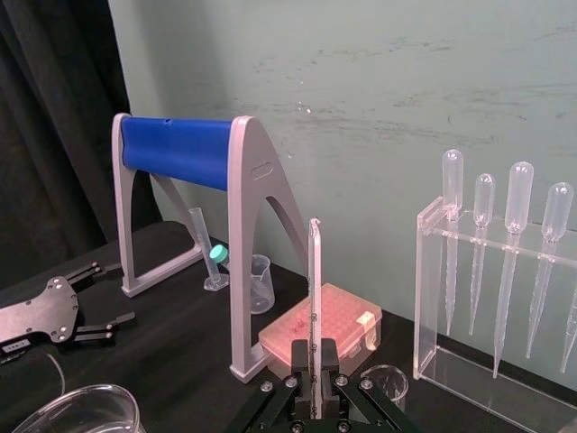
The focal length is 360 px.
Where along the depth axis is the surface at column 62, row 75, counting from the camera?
30.1 inches

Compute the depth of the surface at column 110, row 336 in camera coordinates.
14.2 inches

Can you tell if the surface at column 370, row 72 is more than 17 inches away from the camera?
yes

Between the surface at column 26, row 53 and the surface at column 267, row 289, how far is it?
28.4 inches

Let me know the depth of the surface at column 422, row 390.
14.1 inches

